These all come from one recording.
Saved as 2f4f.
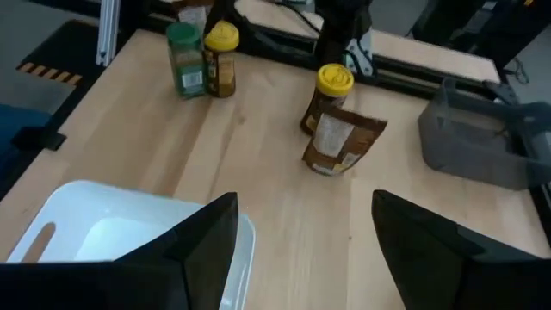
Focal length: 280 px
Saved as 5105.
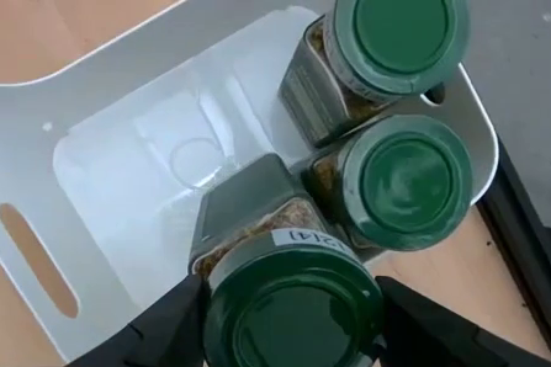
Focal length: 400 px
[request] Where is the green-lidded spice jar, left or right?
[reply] right
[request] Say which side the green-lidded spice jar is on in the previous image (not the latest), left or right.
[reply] left
